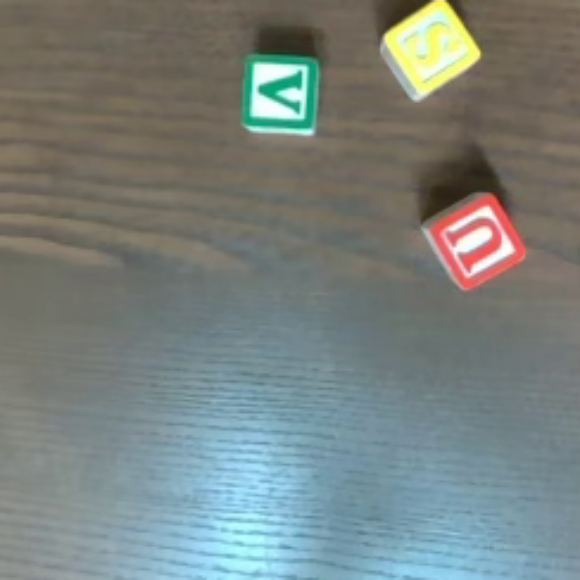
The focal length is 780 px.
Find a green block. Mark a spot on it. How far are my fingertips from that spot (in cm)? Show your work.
Where the fingertips would meet: at (257, 462), depth ≈ 9.5 cm
Green block: at (284, 79), depth ≈ 32.2 cm
Forward = object depth - fingertip depth = 32.2 - 9.5 = 22.7 cm
Right of the fingertips ≈ 0.9 cm
Down from the fingertips ≈ -7.9 cm
Total distance = sqrt(forward^2 + right^2 + down^2) = sqrt(22.7^2 + 0.9^2 + (-7.9)^2) = 24.1 cm
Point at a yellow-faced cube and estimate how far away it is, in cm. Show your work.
Pixel: (431, 53)
Edge pixels: (394, 73), (463, 27)
Apparent span = sqrt((463 - 394)^2 + (73 - 27)^2) = 83 px
True span ≈ 3.4 cm
Depth = focal length * true span / apparent span = 780 * 3.4 / 83 = 32.0 cm
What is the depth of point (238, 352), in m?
0.35
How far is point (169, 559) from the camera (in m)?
0.36
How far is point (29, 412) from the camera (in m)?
0.36
